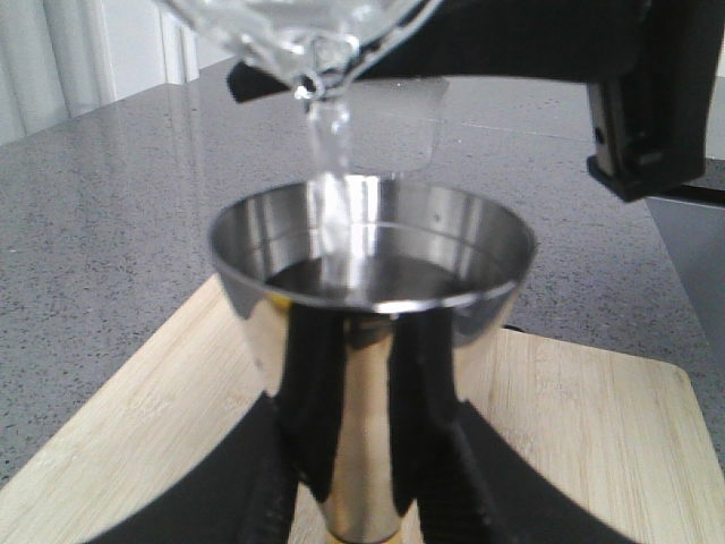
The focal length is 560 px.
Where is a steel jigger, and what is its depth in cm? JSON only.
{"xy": [370, 320], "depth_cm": 6.2}
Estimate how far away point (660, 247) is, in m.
0.473
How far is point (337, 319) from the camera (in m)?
0.063
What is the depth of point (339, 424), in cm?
7.8
